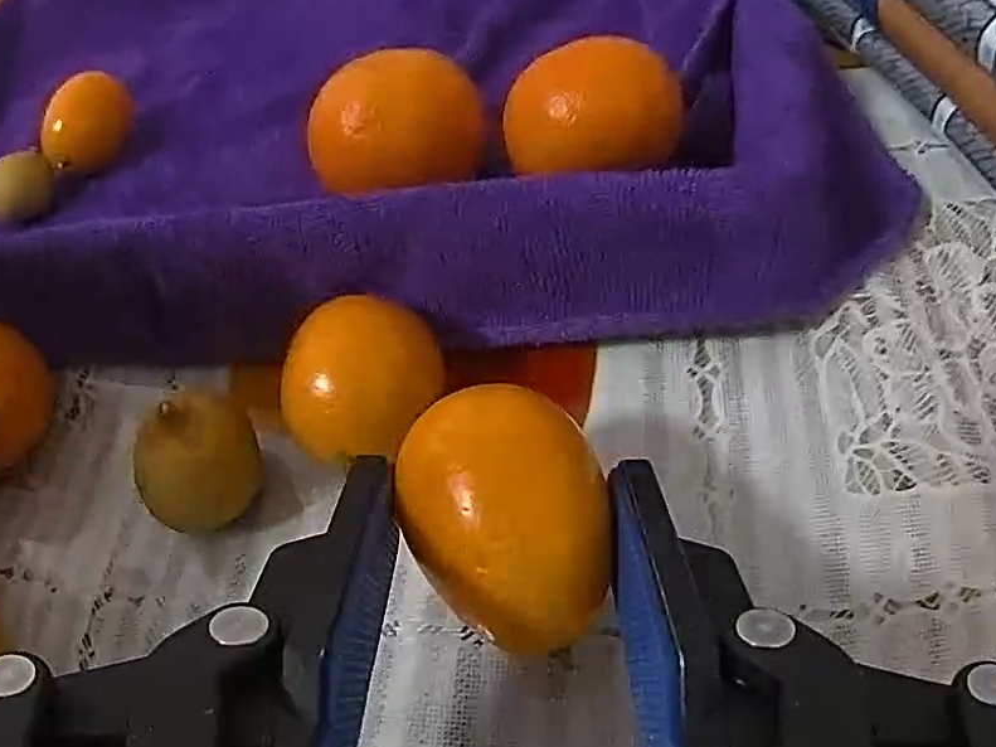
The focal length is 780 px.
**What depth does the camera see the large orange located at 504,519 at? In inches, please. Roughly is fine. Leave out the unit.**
4

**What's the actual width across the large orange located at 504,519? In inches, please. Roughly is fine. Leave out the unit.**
1

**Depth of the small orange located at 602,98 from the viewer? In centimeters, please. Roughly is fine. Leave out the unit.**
16

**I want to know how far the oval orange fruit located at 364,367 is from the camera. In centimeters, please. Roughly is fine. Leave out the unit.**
14

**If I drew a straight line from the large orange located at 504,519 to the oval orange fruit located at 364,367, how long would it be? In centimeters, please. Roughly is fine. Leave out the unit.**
5

